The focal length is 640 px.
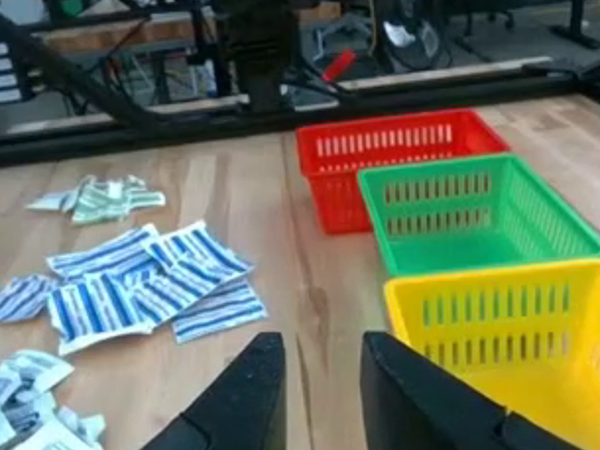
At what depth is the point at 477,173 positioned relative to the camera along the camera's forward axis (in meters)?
0.458

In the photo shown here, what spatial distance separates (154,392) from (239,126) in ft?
1.446

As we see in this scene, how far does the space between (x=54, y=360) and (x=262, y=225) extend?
0.676 ft

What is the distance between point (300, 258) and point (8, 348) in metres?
0.207

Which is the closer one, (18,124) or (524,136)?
(524,136)

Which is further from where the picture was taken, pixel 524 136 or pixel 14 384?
pixel 524 136

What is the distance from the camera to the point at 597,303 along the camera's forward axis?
1.032 feet

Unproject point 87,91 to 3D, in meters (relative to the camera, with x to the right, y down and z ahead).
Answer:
(-0.252, -0.158, 0.760)

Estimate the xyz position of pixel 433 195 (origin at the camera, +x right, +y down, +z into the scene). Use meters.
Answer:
(0.094, -0.020, 0.461)

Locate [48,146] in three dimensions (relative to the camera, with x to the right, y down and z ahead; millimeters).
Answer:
(-291, -90, 734)

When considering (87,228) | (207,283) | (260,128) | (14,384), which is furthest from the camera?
(260,128)

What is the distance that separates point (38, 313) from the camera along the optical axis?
0.435 metres

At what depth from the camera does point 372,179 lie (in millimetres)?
454

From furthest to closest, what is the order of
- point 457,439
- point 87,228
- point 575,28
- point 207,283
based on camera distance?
1. point 575,28
2. point 87,228
3. point 207,283
4. point 457,439

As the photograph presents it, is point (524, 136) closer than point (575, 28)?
Yes

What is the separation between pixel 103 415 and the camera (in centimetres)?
33.6

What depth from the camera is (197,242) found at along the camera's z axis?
0.490 metres

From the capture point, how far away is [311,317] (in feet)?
1.316

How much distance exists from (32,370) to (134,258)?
132 millimetres

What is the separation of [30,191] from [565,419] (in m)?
0.548

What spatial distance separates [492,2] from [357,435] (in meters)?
3.241

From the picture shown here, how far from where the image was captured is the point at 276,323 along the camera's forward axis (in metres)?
0.398

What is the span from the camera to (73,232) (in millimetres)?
548
